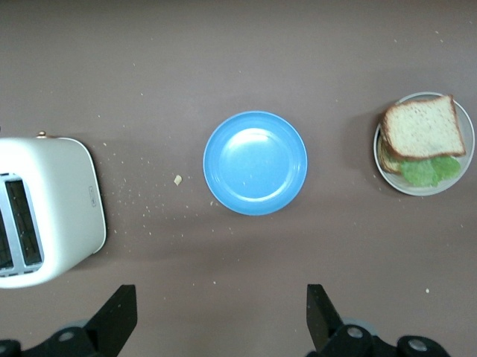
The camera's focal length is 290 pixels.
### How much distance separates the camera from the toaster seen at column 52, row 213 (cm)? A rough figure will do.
It's roughly 42 cm from the lens.

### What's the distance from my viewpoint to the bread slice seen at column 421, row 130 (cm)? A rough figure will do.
Close to 53 cm.

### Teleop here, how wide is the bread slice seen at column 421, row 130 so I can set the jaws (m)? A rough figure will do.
0.14 m

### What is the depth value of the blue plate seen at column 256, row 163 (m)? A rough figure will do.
Close to 0.57 m.

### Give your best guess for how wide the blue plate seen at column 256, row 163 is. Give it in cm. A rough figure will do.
Maybe 20 cm.

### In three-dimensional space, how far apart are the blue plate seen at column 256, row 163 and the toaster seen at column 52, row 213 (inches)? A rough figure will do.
Straight line: 14 in.

